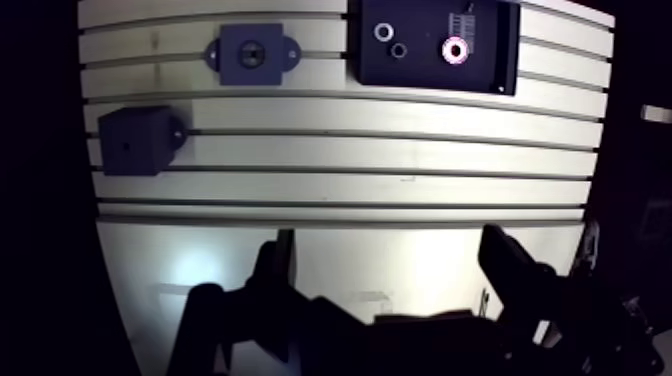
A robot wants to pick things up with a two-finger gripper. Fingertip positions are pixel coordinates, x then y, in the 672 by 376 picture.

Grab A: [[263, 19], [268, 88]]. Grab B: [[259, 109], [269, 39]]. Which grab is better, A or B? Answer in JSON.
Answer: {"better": "A", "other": "finger_hits_object"}

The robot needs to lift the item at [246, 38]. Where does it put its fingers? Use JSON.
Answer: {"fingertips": [[261, 89], [262, 18]]}

